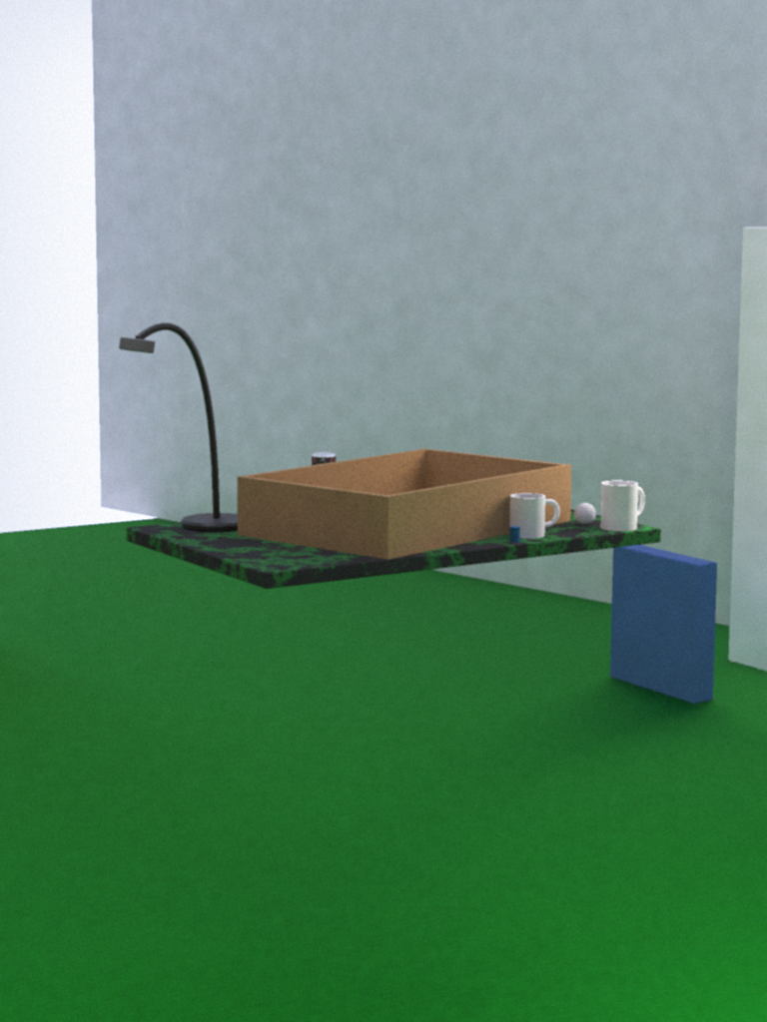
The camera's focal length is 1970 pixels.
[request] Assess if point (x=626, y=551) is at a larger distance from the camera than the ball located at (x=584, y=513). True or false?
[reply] true
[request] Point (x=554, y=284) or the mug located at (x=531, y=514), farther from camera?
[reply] point (x=554, y=284)
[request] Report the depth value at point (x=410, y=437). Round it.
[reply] 25 ft
